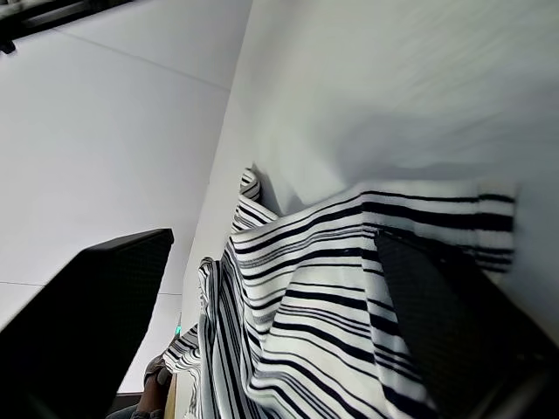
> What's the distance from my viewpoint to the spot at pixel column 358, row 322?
108 mm
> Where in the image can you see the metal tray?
not in the image
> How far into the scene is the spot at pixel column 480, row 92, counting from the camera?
95 mm
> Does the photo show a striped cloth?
yep
